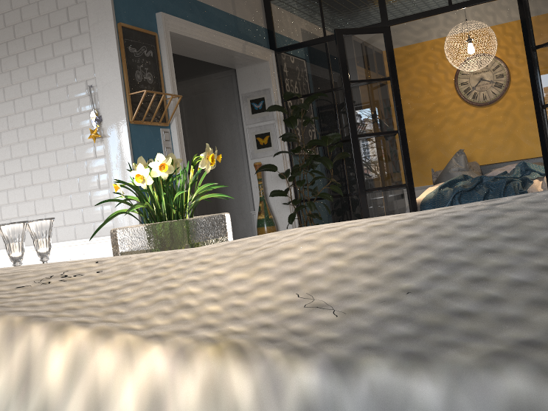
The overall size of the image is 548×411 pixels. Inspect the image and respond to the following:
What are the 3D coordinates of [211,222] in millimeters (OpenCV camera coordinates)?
(-152, 41, 1580)

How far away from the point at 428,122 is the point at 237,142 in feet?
9.97

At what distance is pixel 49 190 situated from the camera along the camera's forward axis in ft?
16.8

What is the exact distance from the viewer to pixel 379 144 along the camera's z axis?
21.7ft

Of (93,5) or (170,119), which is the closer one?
(93,5)

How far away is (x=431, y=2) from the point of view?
6526 millimetres

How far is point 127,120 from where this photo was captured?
4791mm

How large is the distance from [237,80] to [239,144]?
0.82 m

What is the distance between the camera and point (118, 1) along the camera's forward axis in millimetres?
4868

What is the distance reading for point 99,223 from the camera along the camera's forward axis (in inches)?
195

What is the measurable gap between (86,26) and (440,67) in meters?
5.71

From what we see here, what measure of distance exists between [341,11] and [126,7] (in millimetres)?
2783

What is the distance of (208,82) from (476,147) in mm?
3821

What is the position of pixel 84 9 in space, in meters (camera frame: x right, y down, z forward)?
(-1.45, -1.49, 4.88)

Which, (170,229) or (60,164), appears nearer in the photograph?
(170,229)

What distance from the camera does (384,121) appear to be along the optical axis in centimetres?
665

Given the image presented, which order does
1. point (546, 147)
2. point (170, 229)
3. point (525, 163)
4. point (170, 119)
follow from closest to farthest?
point (170, 229) < point (170, 119) < point (546, 147) < point (525, 163)

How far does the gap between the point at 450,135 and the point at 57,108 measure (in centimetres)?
584

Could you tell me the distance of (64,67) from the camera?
500cm

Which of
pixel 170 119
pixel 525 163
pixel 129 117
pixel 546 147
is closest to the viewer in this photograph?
pixel 129 117

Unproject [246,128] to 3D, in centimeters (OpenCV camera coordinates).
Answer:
(-31, -88, 734)

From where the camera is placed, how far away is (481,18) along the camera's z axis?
8.85 meters
